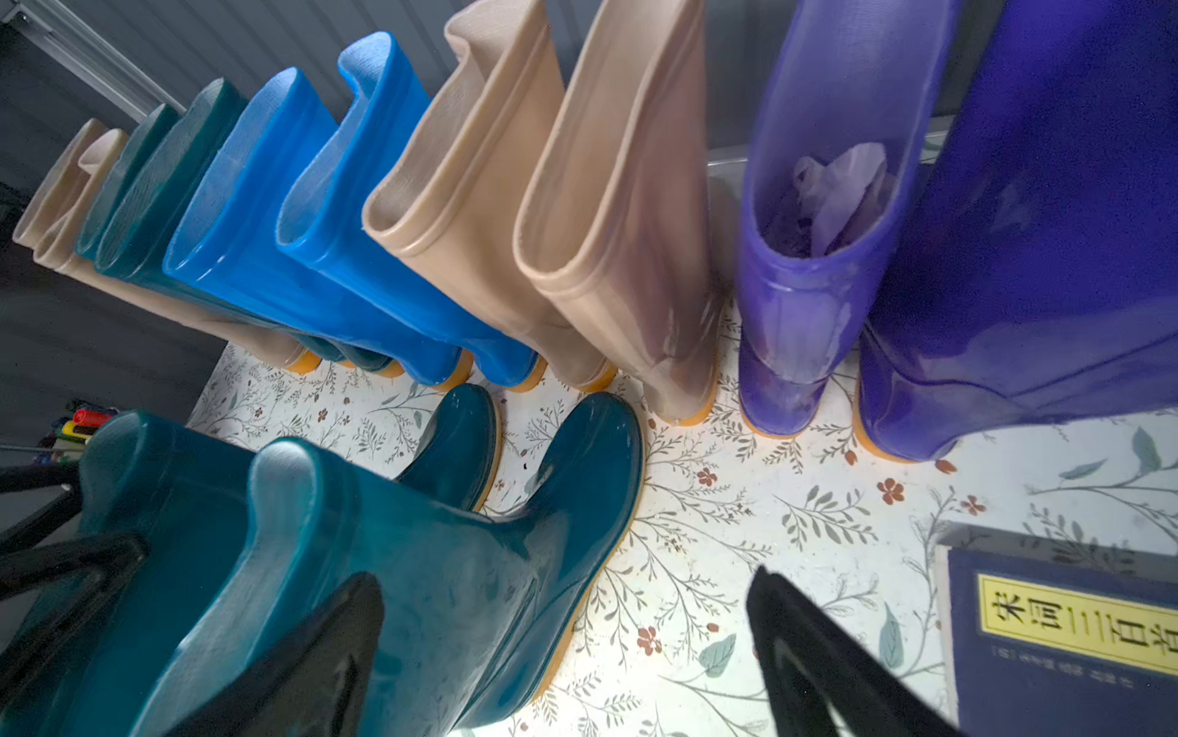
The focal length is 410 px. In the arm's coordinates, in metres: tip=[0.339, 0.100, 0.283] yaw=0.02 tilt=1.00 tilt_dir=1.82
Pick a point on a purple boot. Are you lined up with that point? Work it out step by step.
Purple boot: pixel (799, 295)
Spot straight below the gripper: (689, 602)
Error right in the image ≈ 0.067 m
Error up in the image ≈ 0.075 m
Image right, in the arm's axes = (cos(yaw), sin(yaw)) = (cos(0.02), sin(0.02)) = (1.000, 0.020)
Image up, in the arm's axes = (-sin(yaw), cos(yaw)) = (-0.020, 1.000)
Move = error right * image right + error up * image up = 0.067 * (1.000, 0.020) + 0.075 * (-0.020, 1.000) = (0.066, 0.076) m
Goal = tip + move = (0.339, 0.100) + (0.066, 0.076) = (0.405, 0.176) m
Distance to move = sqrt(0.066^2 + 0.076^2) = 0.101 m
Lined up (within 0.02 m)? 0.101 >= 0.02, so no
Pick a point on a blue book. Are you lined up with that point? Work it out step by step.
Blue book: pixel (1061, 635)
Spot straight below the gripper: (689, 602)
Error right in the image ≈ 0.208 m
Error up in the image ≈ -0.014 m
Image right, in the arm's axes = (cos(yaw), sin(yaw)) = (cos(0.02), sin(0.02)) = (1.000, 0.020)
Image up, in the arm's axes = (-sin(yaw), cos(yaw)) = (-0.020, 1.000)
Move = error right * image right + error up * image up = 0.208 * (1.000, 0.020) + (-0.014) * (-0.020, 1.000) = (0.208, -0.010) m
Goal = tip + move = (0.339, 0.100) + (0.208, -0.010) = (0.547, 0.090) m
Distance to move = sqrt(0.208^2 + (-0.010)^2) = 0.208 m
Lined up (within 0.02 m)? 0.208 >= 0.02, so no
